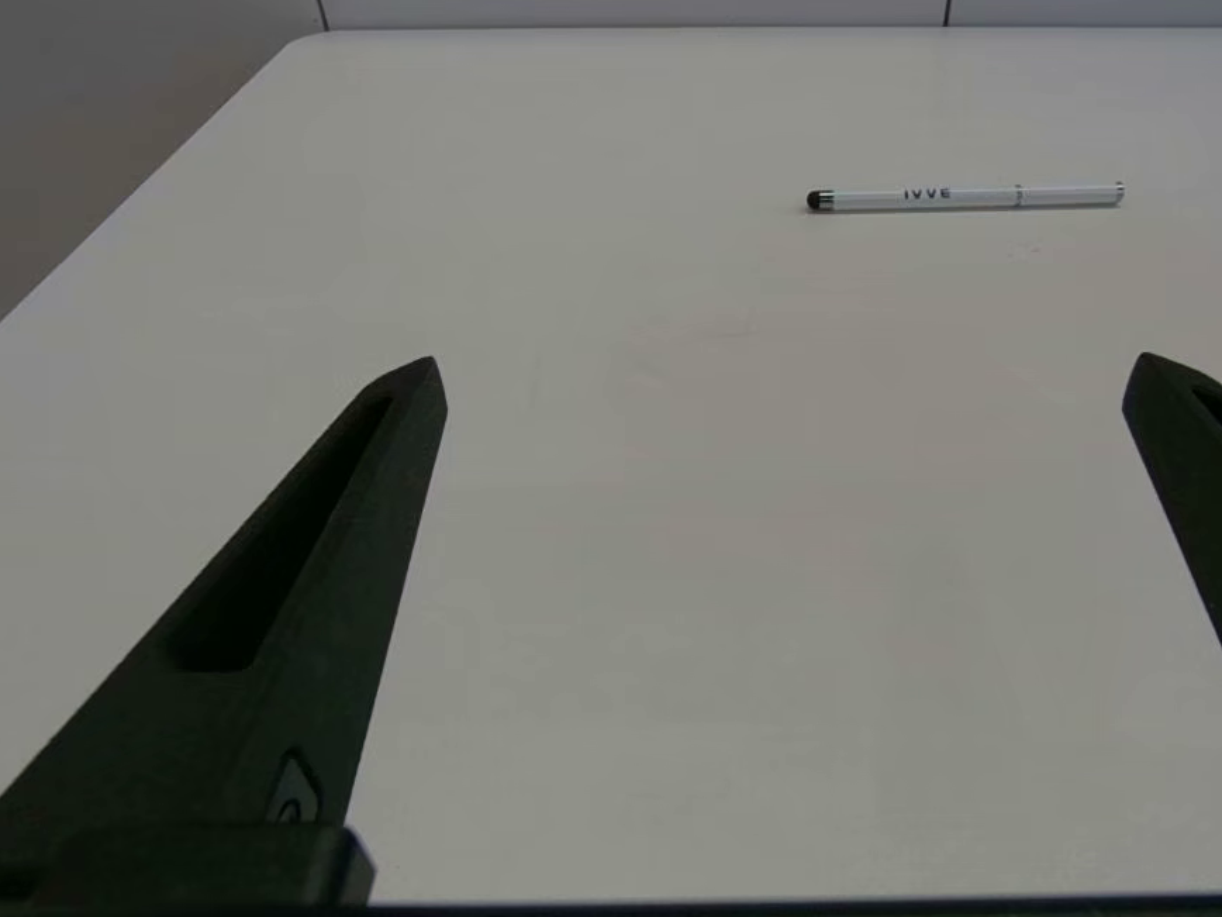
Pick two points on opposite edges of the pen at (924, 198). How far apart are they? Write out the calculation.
Real size ≈ 14.3 cm
Endpoints: (807, 202), (1123, 193)
Size in the image = √((1123 − 807)² + (202 − 193)²) = 316 px
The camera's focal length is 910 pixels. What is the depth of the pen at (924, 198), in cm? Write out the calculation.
Distance from the camera = focal length × real size / size in the image = 910 × 14.3 / 316 = 41.2 cm
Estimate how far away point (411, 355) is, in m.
0.327
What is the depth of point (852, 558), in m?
0.253
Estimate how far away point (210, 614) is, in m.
0.078
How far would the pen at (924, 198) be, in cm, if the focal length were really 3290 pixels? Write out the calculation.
Distance from the camera = focal length × real size / size in the image = 3290 × 14.3 / 316 = 148.9 cm
